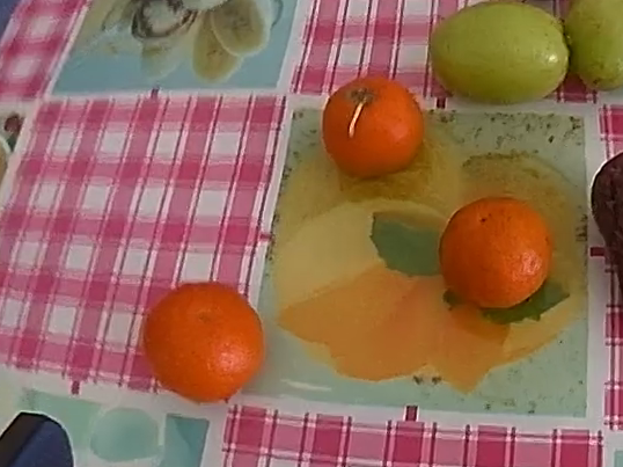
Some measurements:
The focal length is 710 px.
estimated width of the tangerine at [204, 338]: 38 mm
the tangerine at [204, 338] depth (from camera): 215 mm
